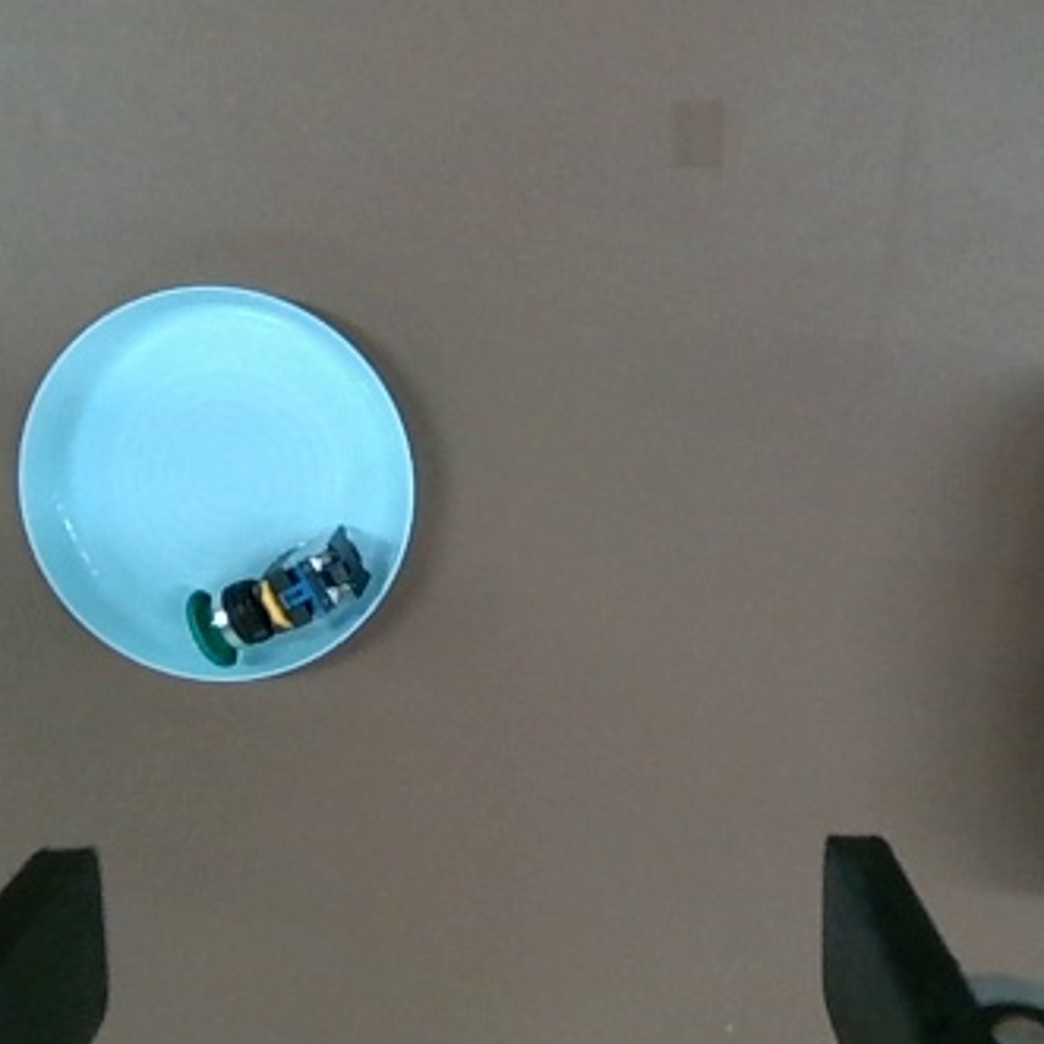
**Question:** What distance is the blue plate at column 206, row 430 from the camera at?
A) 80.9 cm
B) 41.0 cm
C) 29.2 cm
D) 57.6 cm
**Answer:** D

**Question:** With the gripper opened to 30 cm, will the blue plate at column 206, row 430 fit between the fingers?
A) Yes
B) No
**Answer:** A

